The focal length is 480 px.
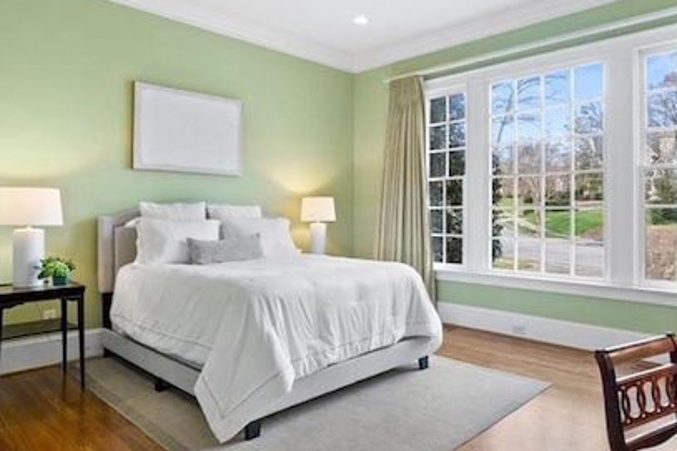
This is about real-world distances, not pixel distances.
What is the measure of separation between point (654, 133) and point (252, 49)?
12.4ft

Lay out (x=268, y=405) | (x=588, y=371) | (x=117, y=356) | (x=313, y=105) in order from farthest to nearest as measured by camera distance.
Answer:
(x=313, y=105)
(x=117, y=356)
(x=588, y=371)
(x=268, y=405)

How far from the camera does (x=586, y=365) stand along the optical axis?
346 centimetres

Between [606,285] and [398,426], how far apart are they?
86.6 inches

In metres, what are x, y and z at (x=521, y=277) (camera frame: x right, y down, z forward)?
(1.69, 0.47, 4.24)

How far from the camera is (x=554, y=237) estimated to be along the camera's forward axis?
4.12m

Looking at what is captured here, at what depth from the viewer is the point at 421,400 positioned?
296cm

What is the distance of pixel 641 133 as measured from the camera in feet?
11.5

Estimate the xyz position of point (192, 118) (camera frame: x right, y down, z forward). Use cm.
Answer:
(-129, -97, 448)

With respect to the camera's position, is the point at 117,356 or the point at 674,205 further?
the point at 117,356

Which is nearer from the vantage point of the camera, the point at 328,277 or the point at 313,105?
the point at 328,277

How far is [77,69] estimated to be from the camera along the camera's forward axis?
3937mm

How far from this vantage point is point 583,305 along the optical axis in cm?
383

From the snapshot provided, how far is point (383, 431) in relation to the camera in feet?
8.44

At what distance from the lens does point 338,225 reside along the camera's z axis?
575 cm

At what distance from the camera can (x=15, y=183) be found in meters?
3.72

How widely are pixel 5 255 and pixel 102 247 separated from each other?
579mm

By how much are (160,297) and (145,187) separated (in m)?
1.39

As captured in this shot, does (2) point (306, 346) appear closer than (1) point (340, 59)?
Yes

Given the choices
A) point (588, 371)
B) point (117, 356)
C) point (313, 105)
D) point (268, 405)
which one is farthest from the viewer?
point (313, 105)

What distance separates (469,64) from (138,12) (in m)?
2.99

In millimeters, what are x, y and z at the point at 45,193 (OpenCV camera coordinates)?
(-1873, -215, 3387)

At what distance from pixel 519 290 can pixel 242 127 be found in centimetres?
309
